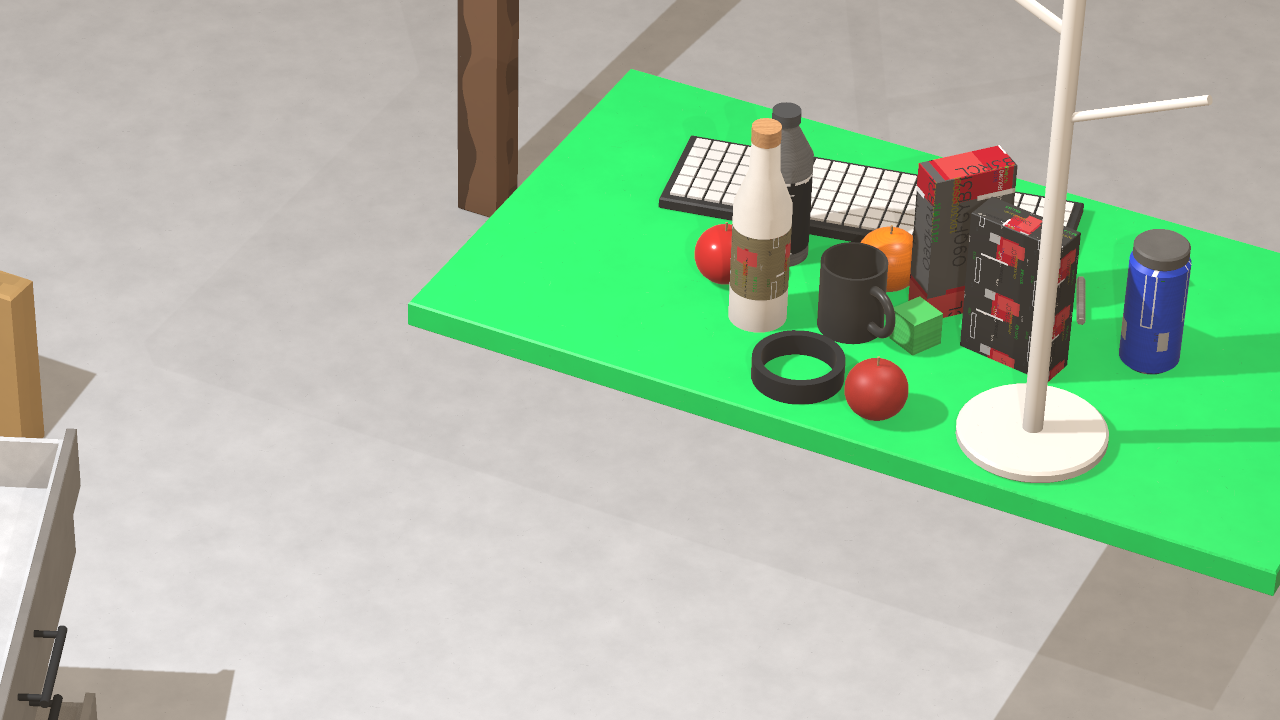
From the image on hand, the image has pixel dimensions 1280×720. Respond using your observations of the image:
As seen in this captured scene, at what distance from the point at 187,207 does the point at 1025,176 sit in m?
1.238

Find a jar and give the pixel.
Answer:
[1155,301]

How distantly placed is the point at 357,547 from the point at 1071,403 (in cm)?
152.8

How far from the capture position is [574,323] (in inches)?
166.65

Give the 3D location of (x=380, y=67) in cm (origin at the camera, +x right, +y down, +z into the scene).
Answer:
(-39.8, -44.9, 635.5)

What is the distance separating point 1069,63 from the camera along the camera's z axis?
150.59 inches

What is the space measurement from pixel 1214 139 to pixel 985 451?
7.533 feet

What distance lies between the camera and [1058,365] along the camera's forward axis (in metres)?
4.175

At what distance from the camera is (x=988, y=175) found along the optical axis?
4.169m

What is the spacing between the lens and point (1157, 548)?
13.062 ft

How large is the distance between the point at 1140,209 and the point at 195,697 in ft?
5.623

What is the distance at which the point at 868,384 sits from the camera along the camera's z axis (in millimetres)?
4075

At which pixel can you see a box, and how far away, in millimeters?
[951,220], 4184 millimeters

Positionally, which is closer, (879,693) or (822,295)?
(822,295)

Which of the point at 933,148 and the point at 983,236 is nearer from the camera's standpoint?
the point at 983,236

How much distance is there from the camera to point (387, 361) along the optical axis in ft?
18.830

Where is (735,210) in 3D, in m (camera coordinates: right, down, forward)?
(0.096, -0.150, 4.162)

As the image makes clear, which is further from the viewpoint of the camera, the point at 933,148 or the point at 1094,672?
the point at 933,148

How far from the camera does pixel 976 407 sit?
4110 millimetres
